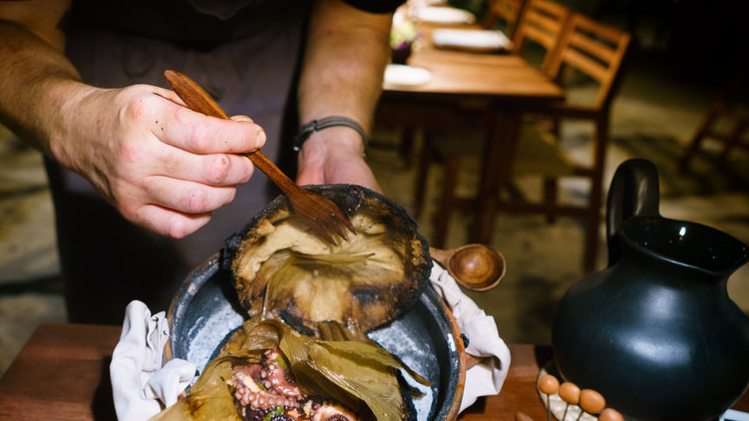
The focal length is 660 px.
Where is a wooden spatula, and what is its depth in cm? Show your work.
Pixel: (293, 193)
Opposite edges: (166, 71), (343, 238)
Span in pixels = √((343 − 166)² + (238 − 71)²) = 243 px
Actual span ≈ 21.5 cm
Distance = focal length × actual span ÷ span in pixels = 660 × 21.5 ÷ 243 = 58.4 cm
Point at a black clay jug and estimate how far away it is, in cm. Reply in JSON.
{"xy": [656, 314], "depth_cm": 58.7}
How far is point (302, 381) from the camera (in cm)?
59.3
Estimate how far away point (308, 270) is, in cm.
65.7
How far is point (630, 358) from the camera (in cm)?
59.1
